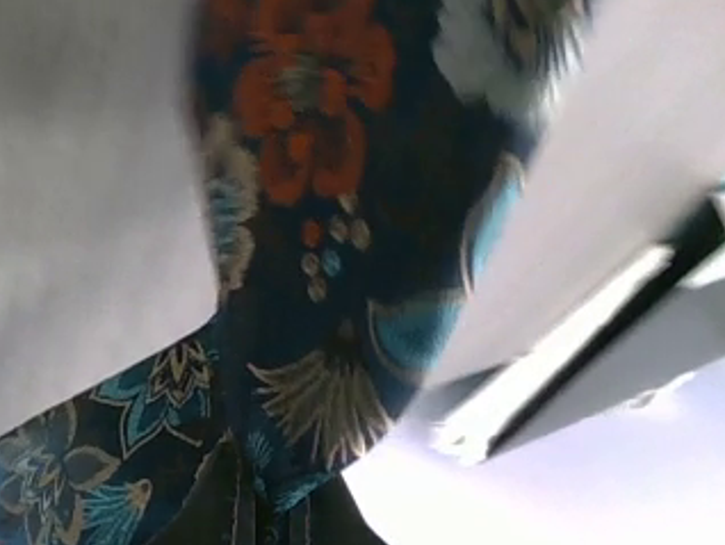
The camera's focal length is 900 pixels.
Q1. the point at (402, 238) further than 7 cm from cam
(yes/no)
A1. Yes

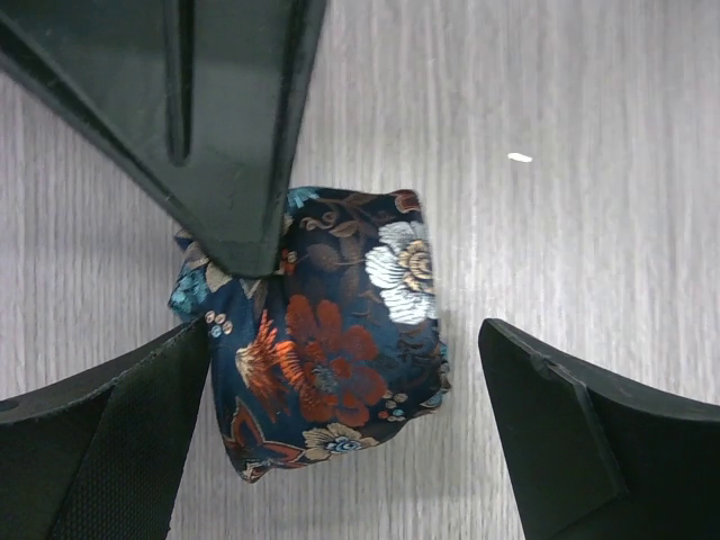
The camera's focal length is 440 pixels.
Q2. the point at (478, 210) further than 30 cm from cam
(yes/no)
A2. No

